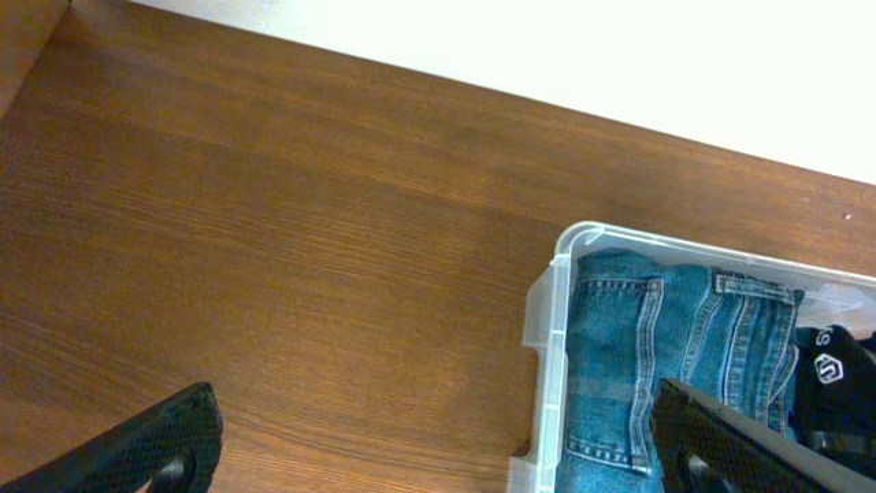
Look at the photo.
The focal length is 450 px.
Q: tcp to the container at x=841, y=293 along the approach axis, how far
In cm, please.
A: Approx. 24.3 cm.
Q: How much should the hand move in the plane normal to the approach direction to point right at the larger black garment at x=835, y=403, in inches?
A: Right by 12.4 in, then down by 7.6 in.
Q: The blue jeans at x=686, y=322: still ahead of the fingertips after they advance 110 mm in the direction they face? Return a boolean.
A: True
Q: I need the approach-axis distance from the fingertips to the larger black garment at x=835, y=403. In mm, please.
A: Approx. 190 mm.
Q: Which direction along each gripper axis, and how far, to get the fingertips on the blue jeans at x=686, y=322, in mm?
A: Right by 192 mm, then down by 130 mm, then forward by 212 mm.
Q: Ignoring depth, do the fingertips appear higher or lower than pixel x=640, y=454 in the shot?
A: Higher.
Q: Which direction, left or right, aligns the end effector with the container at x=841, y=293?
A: Right.
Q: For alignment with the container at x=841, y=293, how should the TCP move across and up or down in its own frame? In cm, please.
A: Right by 33.5 cm, then down by 12.3 cm.
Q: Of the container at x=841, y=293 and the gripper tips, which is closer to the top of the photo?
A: The container at x=841, y=293.
